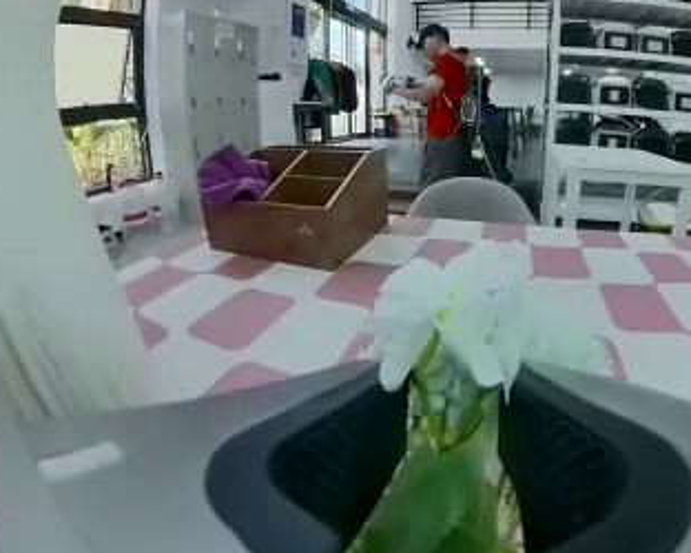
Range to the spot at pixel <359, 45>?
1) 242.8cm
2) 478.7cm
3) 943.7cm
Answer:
2)
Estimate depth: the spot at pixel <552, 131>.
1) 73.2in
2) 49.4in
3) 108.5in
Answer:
1)
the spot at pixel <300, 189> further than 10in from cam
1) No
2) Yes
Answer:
2)
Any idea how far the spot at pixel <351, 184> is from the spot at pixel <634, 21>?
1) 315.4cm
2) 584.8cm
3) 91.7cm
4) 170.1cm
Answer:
1)
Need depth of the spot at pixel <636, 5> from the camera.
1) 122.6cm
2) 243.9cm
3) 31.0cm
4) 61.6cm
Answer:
1)
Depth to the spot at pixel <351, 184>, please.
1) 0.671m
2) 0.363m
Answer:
2)
